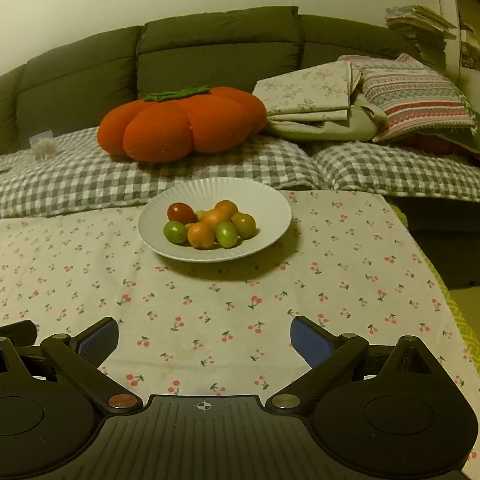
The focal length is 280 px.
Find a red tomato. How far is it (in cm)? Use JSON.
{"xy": [180, 212], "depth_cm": 38.3}
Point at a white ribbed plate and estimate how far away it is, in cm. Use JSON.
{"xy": [250, 192], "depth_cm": 43.3}
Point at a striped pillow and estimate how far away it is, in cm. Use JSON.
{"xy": [418, 99], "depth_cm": 42.7}
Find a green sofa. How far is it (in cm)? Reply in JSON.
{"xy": [212, 50], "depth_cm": 77.0}
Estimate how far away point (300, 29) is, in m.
0.696
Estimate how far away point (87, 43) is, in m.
0.820
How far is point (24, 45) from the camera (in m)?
0.869
